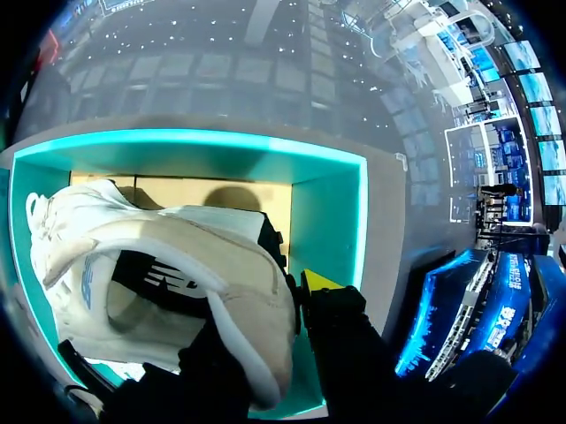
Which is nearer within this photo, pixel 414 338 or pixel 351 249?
pixel 351 249

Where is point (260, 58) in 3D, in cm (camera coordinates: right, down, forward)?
(-4.5, -24.5, 24.6)

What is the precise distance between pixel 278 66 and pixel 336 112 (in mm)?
131

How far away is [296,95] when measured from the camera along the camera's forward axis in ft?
0.884

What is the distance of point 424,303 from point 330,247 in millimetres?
1919

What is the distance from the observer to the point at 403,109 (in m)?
0.383

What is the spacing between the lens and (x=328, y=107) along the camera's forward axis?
0.957 ft

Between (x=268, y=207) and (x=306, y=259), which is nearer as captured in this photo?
(x=306, y=259)

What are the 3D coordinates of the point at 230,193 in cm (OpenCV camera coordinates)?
(-7.0, -1.3, 22.6)

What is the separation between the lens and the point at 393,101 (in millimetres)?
368

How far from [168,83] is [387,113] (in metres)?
0.440

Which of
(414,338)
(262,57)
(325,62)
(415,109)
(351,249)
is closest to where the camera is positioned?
(351,249)

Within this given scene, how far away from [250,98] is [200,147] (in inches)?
7.38

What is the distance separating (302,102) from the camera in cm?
27.3

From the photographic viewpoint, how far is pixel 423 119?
0.428 meters

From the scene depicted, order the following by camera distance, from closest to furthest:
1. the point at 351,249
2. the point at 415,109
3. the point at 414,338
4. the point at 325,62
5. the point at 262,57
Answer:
1. the point at 351,249
2. the point at 262,57
3. the point at 325,62
4. the point at 415,109
5. the point at 414,338

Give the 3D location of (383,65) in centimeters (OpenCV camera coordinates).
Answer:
(27.0, -38.5, 36.7)

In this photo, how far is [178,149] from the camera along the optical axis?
3.97 inches

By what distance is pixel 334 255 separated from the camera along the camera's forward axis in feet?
0.517

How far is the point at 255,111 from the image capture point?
246 mm

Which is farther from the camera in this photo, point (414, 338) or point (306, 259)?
point (414, 338)

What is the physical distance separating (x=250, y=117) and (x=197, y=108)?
3.09 inches

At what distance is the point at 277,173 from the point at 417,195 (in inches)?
16.48
